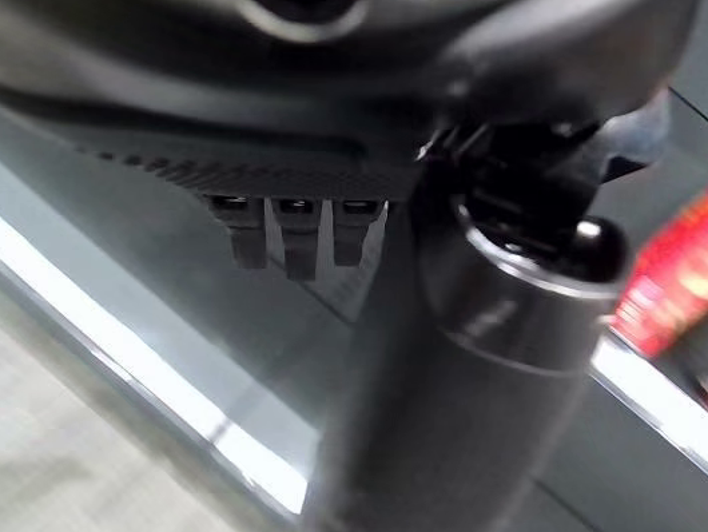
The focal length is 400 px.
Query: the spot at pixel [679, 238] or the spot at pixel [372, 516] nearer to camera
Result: The spot at pixel [372, 516]
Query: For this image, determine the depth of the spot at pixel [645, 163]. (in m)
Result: About 0.068 meters
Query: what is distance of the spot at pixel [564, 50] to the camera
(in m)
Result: About 0.046 meters
